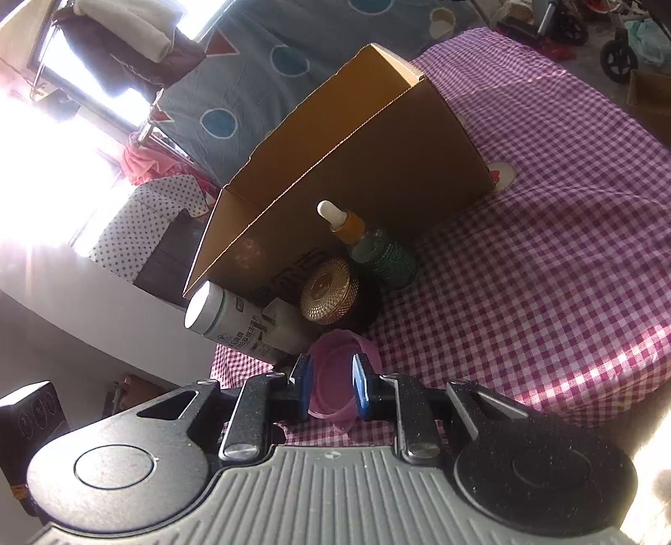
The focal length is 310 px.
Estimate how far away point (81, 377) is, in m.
1.031
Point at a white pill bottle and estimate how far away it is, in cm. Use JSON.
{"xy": [222, 315], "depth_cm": 26.4}
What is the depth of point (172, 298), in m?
1.130
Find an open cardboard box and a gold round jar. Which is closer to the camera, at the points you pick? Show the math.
Open cardboard box: at (378, 168), depth ≈ 20.1 cm
Gold round jar: at (329, 289), depth ≈ 23.6 cm
Depths: 20.1 < 23.6
Closer to the camera: open cardboard box
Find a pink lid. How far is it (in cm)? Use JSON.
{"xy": [336, 348], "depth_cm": 25.0}
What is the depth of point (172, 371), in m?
0.941
